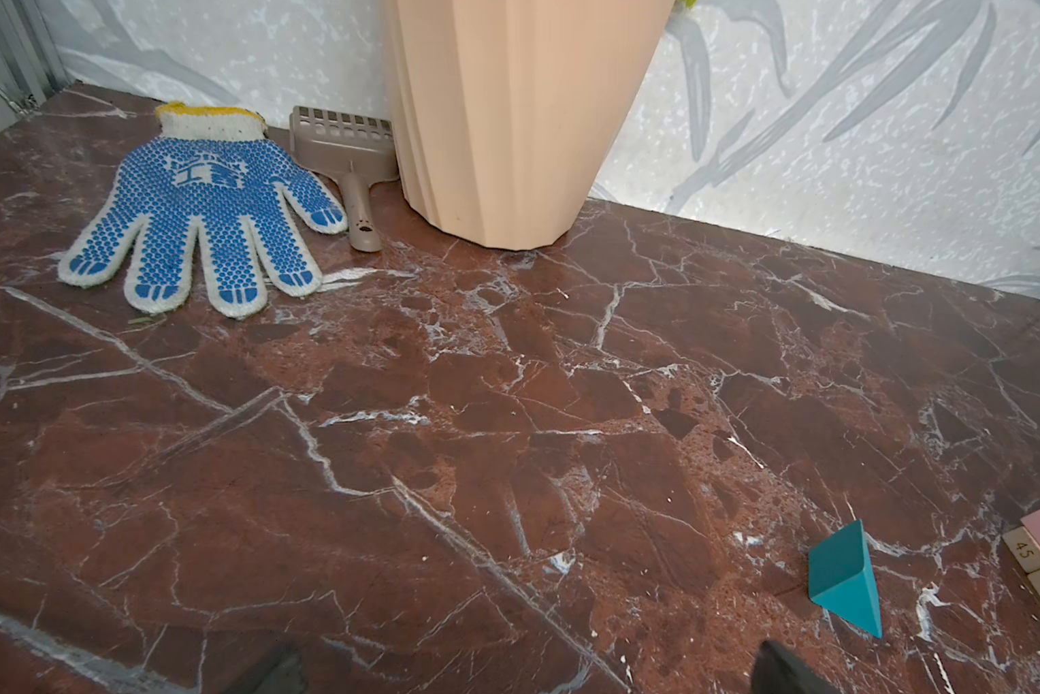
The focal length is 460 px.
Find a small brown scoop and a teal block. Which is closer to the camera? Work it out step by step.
Small brown scoop: at (342, 146), depth ≈ 36.6 cm
Teal block: at (841, 578), depth ≈ 23.1 cm
Depths: 23.1 < 36.6
Closer: teal block
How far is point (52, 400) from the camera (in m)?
0.21
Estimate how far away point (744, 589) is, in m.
0.24
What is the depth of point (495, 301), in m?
0.33
